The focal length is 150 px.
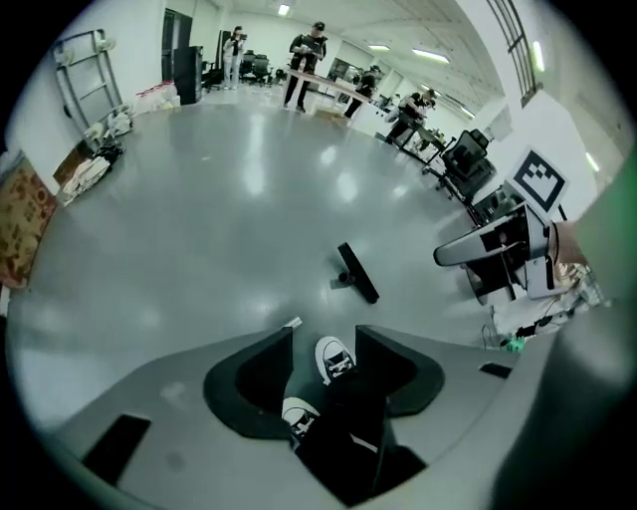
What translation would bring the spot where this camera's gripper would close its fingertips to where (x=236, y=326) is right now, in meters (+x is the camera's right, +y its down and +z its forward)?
(-0.250, 0.151, 0.273)

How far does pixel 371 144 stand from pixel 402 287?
1.741 metres

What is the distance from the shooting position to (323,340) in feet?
1.399

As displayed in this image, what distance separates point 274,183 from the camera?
67.8cm

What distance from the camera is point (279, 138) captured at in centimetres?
91.2

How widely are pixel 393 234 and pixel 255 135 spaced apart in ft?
3.720

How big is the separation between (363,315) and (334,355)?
0.193 m

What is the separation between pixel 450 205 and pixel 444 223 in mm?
829

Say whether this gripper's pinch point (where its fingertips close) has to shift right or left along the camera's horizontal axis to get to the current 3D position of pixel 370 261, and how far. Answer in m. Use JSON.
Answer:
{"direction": "right", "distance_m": 0.221}

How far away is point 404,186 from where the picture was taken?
3.981ft

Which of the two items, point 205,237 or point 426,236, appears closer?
point 205,237

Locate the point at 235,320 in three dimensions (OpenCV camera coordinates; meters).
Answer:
(-0.247, 0.188, 0.389)

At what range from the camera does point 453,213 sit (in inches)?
60.66

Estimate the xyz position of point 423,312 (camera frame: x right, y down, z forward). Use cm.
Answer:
(51.4, 27.9, 63.7)

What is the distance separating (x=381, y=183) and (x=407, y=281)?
2.558ft

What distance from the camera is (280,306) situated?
17.86 inches

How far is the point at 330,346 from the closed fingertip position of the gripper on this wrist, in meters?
0.380

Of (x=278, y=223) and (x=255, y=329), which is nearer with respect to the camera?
(x=255, y=329)

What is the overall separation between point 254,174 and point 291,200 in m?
0.246

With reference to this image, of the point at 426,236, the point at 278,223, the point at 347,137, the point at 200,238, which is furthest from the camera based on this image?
the point at 347,137

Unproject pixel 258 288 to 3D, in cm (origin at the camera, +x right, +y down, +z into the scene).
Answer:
(-19.5, 10.3, 45.3)

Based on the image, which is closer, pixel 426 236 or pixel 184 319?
pixel 184 319

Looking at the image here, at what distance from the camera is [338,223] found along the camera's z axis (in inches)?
27.40

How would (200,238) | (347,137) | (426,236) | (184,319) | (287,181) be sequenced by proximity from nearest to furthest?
1. (184,319)
2. (200,238)
3. (287,181)
4. (426,236)
5. (347,137)

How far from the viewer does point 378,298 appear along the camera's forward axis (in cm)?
55.9

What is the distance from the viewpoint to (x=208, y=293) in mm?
391

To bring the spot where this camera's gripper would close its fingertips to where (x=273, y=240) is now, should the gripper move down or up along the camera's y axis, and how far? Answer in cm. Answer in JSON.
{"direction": "up", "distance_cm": 11.1}
